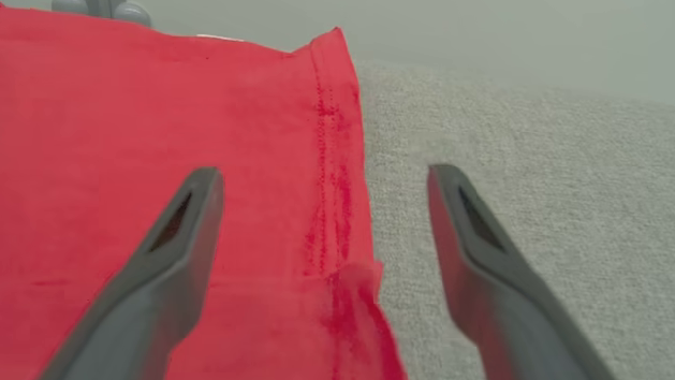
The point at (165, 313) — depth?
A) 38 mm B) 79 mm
B)
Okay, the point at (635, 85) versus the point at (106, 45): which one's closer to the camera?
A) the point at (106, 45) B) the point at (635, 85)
A)
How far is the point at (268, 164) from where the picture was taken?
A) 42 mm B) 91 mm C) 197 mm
C)
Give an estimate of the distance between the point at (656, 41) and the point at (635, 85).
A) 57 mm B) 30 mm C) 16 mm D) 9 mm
A)
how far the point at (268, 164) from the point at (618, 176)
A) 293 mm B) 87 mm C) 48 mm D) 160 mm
D)
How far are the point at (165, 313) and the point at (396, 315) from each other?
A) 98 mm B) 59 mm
A)
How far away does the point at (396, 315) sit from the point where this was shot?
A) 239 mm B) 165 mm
B)
